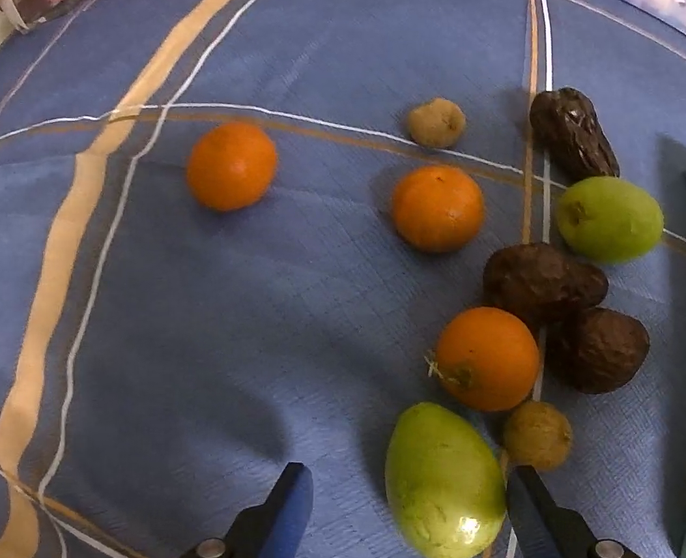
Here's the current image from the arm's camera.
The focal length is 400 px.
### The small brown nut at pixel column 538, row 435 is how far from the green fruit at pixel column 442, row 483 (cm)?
4.5

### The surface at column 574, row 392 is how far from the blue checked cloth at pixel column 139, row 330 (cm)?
19.1

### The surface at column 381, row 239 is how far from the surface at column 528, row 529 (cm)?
12.5

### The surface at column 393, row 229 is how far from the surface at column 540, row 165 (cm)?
8.8

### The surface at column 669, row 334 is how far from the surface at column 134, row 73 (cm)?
35.7

